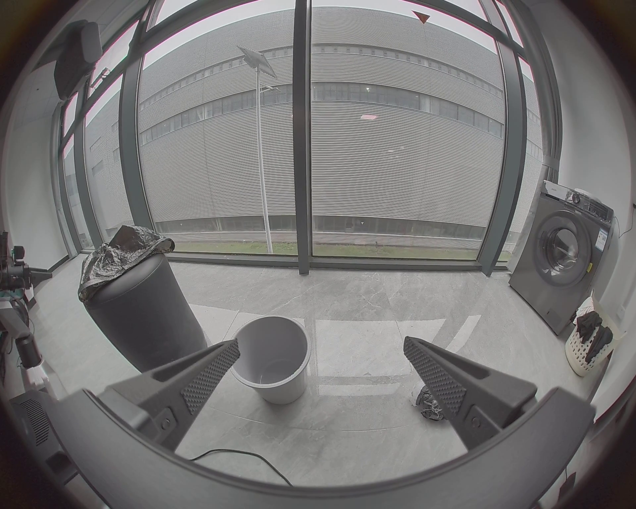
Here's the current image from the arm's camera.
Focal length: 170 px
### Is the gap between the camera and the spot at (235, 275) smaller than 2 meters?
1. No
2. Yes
2

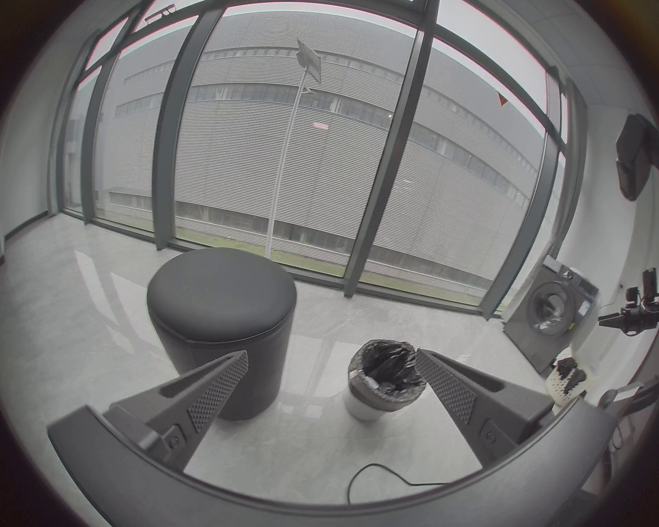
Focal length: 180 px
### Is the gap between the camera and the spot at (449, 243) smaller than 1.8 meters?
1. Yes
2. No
1

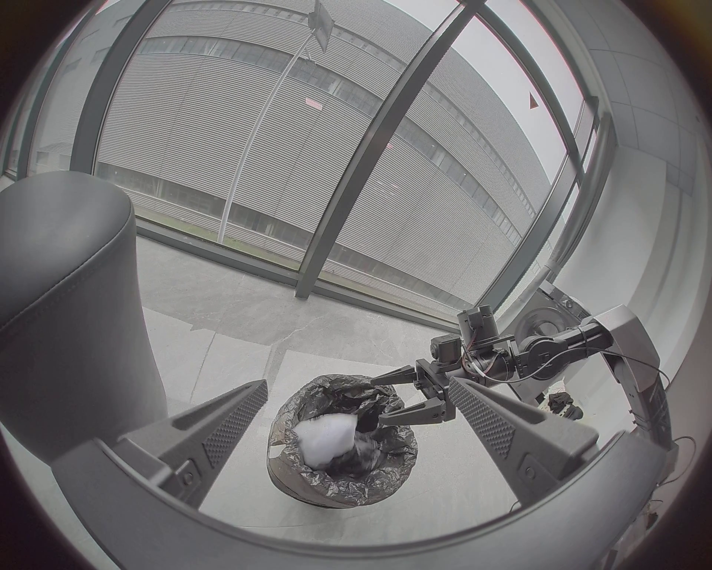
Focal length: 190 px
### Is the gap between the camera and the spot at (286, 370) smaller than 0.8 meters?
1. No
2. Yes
2

